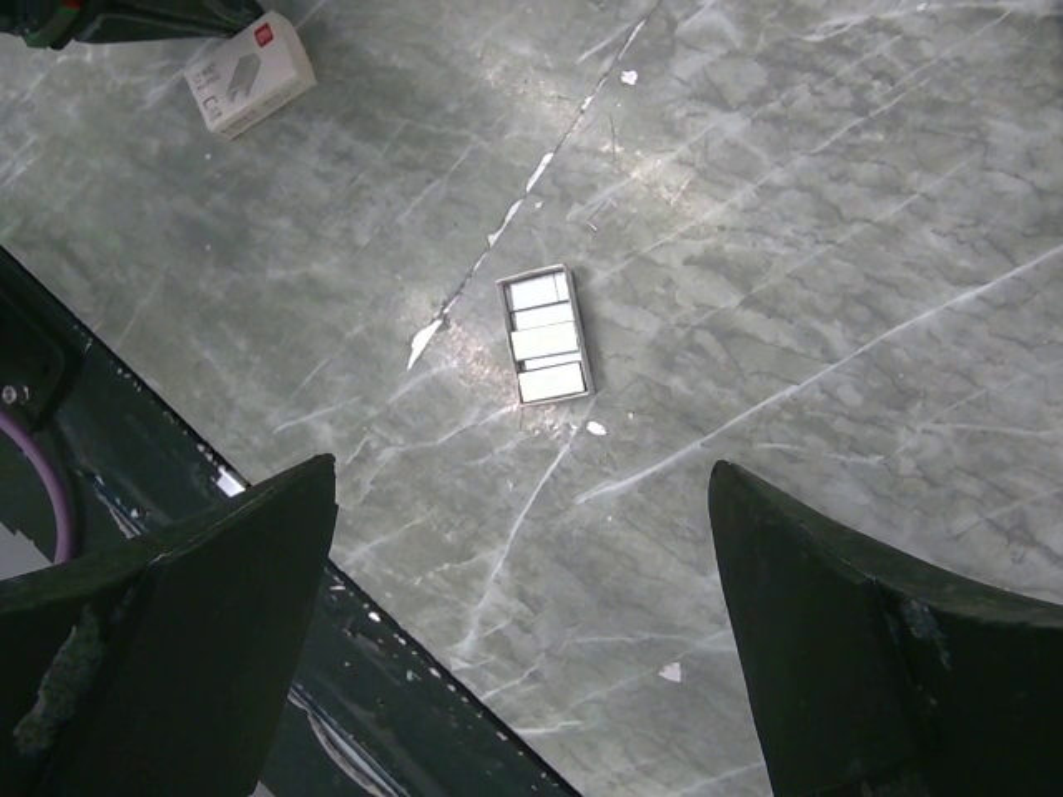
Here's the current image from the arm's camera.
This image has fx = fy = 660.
Actual length of the small labelled cardboard box, please. -> 5.7cm.
Could you estimate how far the small labelled cardboard box is from the camera? -> 29.4cm.
